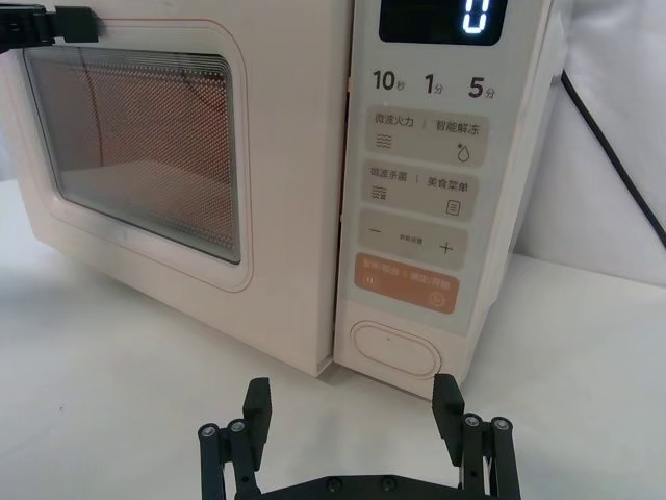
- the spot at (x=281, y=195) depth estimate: 23.3 cm.
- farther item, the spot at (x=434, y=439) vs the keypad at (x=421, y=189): The spot at (x=434, y=439).
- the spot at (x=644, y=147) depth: 39.3 cm.
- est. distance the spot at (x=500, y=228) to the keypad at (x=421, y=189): 4.2 cm.
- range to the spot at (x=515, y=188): 21.0 cm.
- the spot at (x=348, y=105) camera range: 20.8 cm.
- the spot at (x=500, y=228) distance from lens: 19.6 cm.
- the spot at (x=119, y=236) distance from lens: 33.4 cm.
